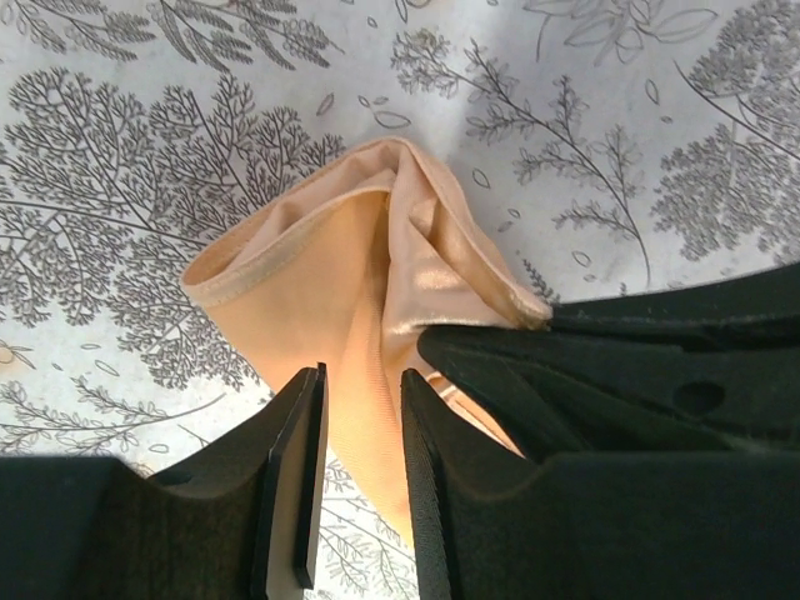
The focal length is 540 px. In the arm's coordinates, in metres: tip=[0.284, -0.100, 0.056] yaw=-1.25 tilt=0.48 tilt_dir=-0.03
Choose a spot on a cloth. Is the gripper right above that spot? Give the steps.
Cloth: pixel (364, 261)
Going straight down, the gripper lands at: (351, 343)
Gap right in the image ≈ 0.004 m
Gap up in the image ≈ 0.026 m
Image right, in the arm's axes = (cos(yaw), sin(yaw)) = (cos(-1.25), sin(-1.25)) = (0.315, -0.949)
Image up, in the arm's axes = (-sin(yaw), cos(yaw)) = (0.949, 0.315)
Move = gap right * image right + gap up * image up = 0.004 * (0.315, -0.949) + 0.026 * (0.949, 0.315) = (0.026, 0.004) m
Target = tip + move = (0.284, -0.100) + (0.026, 0.004) = (0.310, -0.096) m
Distance to move = sqrt(0.026^2 + 0.004^2) = 0.026 m
Lined up (within 0.02 m)? 0.026 >= 0.02, so no
